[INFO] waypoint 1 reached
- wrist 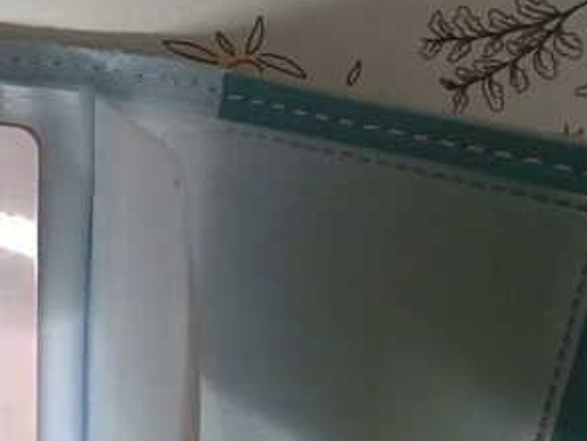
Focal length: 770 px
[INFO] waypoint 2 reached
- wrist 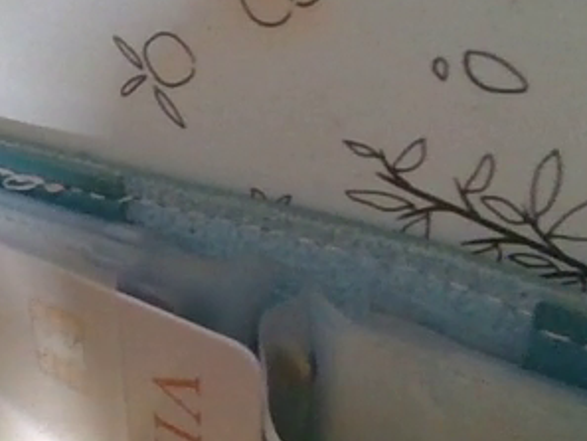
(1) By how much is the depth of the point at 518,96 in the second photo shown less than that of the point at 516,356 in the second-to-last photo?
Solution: 3.7 centimetres
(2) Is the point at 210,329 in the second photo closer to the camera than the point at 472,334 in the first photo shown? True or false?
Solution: true
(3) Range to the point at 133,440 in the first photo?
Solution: roughly 11.8 centimetres
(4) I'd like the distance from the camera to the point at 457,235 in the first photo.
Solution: roughly 9.7 centimetres
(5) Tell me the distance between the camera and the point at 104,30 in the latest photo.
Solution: roughly 7.8 centimetres
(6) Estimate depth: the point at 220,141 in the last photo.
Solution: roughly 7.7 centimetres
